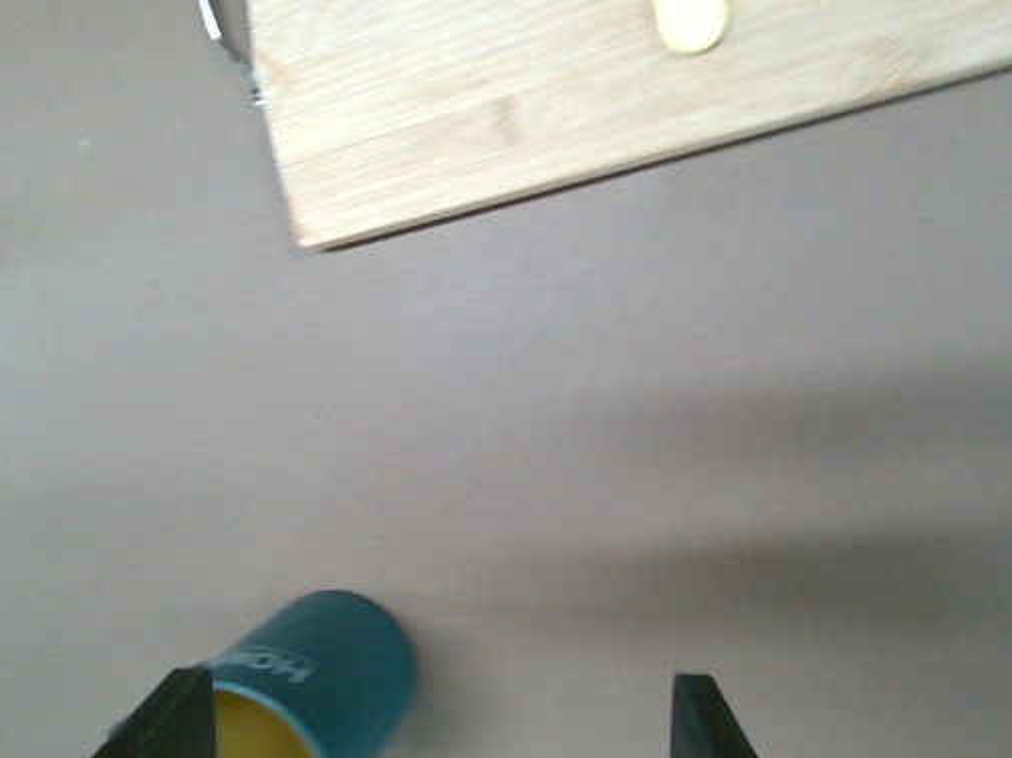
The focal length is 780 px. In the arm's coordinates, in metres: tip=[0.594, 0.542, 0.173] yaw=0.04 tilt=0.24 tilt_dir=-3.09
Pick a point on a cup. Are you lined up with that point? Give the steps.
Cup: at (317, 686)
Going straight down, the gripper lands at: (572, 499)
Error right in the picture ~ -0.082 m
Error up in the picture ~ -0.056 m
Picture right, in the arm's axes = (cos(yaw), sin(yaw)) = (cos(0.04), sin(0.04)) = (0.999, 0.040)
Picture up, in the arm's axes = (-sin(yaw), cos(yaw)) = (-0.040, 0.999)
Move = error right * picture right + error up * picture up = -0.082 * (0.999, 0.040) + (-0.056) * (-0.040, 0.999) = (-0.080, -0.059) m
Target = tip + move = (0.594, 0.542) + (-0.080, -0.059) = (0.514, 0.483) m
Length of the move = sqrt((-0.080)**2 + (-0.059)**2) = 0.099 m
Lined up (within 0.02 m)? 0.099 >= 0.02, so no
